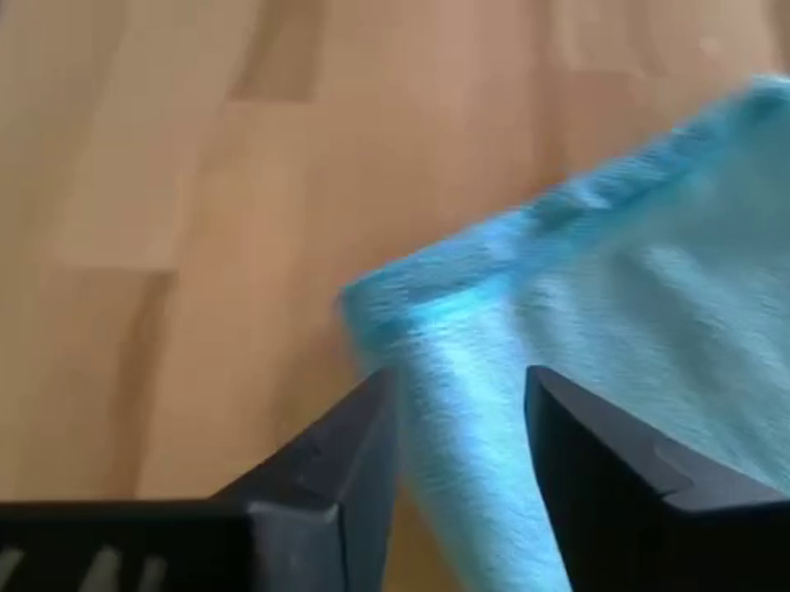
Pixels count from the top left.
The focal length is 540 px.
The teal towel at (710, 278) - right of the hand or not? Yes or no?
yes
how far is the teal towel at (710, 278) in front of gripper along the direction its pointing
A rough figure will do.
approx. 0.07 meters
